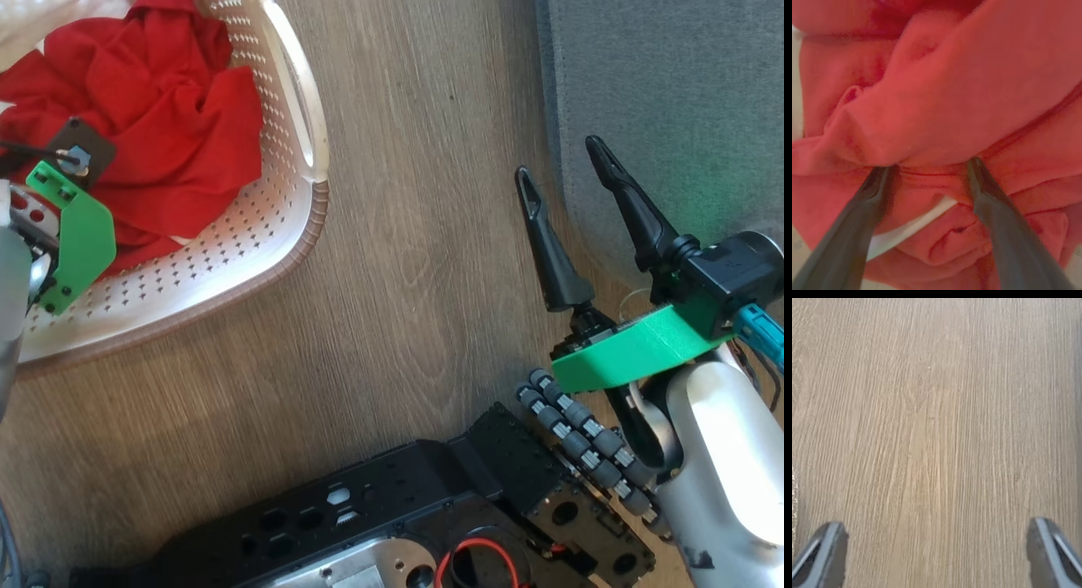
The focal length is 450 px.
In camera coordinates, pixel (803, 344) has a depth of 47 cm.
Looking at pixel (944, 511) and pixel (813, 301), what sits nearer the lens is pixel (944, 511).
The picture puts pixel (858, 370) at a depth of 45 cm.
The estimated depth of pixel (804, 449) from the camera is 41 cm.
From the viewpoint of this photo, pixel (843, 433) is 42 cm away.
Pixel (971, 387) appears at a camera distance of 43 cm.
